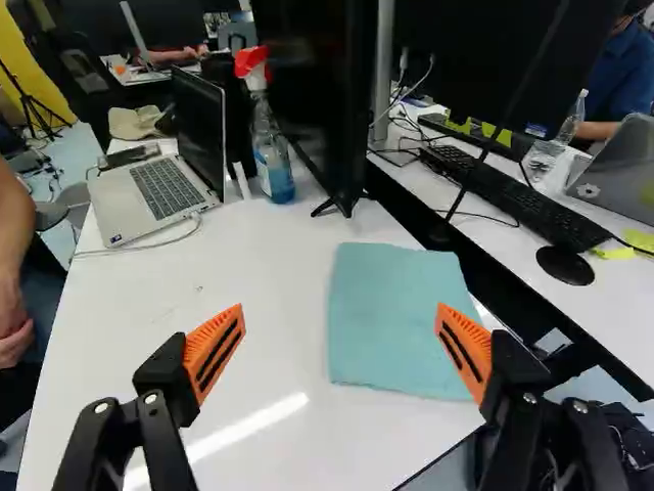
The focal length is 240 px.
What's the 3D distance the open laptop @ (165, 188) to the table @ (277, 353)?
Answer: 49.7 centimetres
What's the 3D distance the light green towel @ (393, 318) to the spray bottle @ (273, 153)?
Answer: 37.5 centimetres
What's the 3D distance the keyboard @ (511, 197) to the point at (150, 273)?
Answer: 71.2 centimetres
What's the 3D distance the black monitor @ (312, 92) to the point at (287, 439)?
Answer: 50.2 centimetres
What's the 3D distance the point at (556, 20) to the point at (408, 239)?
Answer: 36.0 centimetres
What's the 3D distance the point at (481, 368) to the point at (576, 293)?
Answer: 40.8 centimetres
